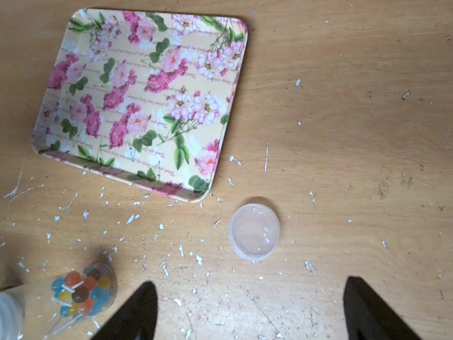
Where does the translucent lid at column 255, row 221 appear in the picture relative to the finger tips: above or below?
above
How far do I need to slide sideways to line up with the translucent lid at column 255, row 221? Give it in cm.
0.8 right
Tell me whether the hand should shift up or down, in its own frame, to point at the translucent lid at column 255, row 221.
down
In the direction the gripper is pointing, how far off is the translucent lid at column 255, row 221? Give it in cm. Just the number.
14.9
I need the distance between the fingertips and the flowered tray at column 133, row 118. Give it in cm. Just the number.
29.9
